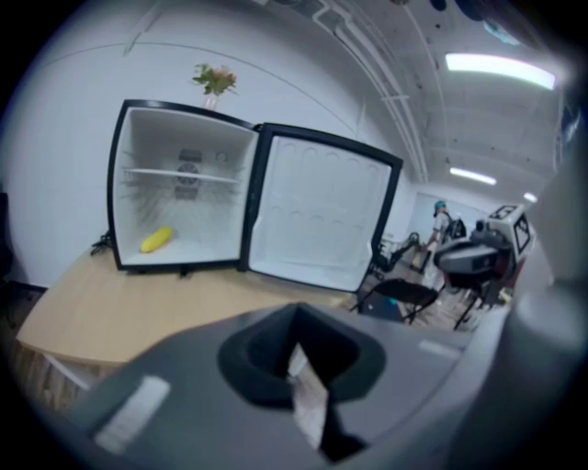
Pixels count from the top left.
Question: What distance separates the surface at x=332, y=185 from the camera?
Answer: around 35.9 centimetres

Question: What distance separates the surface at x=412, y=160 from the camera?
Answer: around 253.5 centimetres

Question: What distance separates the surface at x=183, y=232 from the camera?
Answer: around 48.2 centimetres

